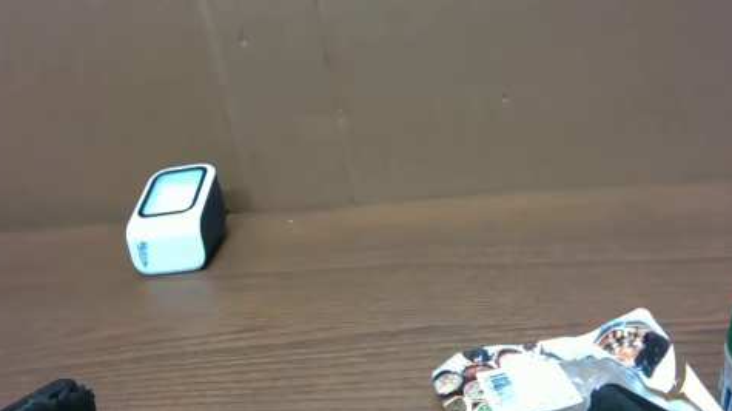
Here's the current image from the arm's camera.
Question: Can you tell how far the scanner @ (177, 219) is from the camera, in inches? Answer in JSON.
Answer: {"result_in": 21.6}

Question: Estimate the distance that separates the point at (210, 400) and the point at (353, 230). Measure in inches. Answer in JSON.
Answer: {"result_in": 11.0}

Question: Measured from the camera, is the point at (406, 171) farther than the point at (210, 400)? Answer in JSON.
Answer: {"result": true}

